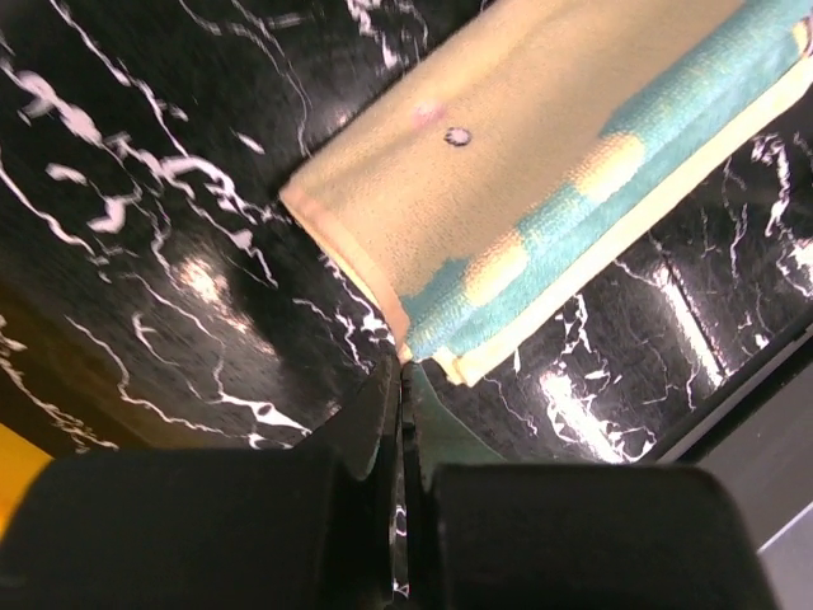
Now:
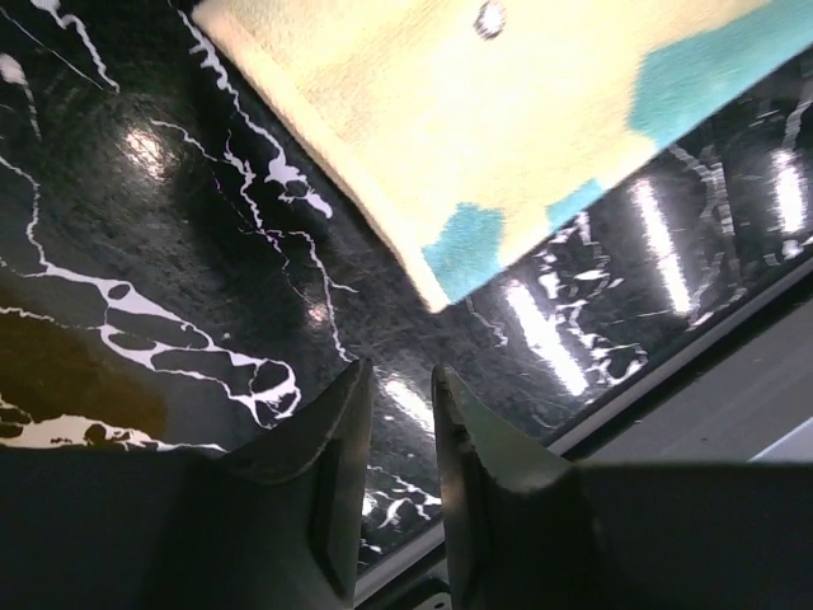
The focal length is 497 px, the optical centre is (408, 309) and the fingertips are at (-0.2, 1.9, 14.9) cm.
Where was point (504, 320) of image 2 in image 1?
[533, 414]
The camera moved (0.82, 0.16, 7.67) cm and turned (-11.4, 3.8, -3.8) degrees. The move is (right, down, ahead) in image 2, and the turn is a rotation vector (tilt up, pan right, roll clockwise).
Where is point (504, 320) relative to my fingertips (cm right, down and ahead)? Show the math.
In image 1: (533, 414)
Lens distortion: small, but the point shifts too little to triangulate reliably
Depth ≈ 21.8 cm
Right of the camera = (x - centre x) · depth / focal length = (504 - 408) · 21.8 / 497 = 4.2 cm
Down from the camera = (y - centre y) · depth / focal length = (320 - 309) · 21.8 / 497 = 0.5 cm
Offset = (right, down, depth) - fingertips = (4.2, 0.5, 21.8) - (-0.2, 1.9, 14.9) = (4.4, -1.4, 6.9) cm
Between the fingers? no
